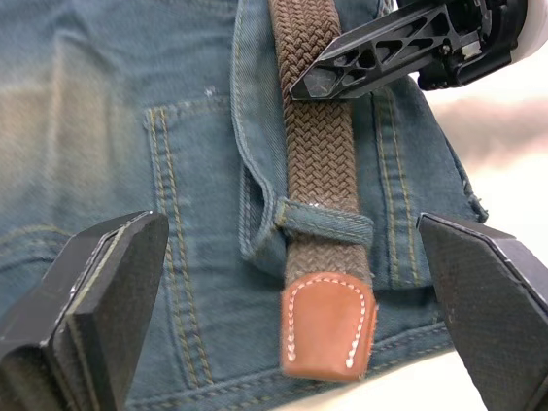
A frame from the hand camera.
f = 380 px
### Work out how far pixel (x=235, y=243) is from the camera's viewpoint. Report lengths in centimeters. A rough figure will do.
I'd estimate 17 cm.

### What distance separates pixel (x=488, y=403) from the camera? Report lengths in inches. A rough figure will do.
Pixel (x=488, y=403) sits about 3 in away.

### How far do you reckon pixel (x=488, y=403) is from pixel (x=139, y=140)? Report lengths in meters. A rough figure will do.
That's roughly 0.17 m.

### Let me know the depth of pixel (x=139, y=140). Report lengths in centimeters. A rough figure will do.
Somewhere near 19 cm.

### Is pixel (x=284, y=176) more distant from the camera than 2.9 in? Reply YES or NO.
YES

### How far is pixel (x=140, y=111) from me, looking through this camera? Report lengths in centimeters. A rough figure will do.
Maybe 19 cm.

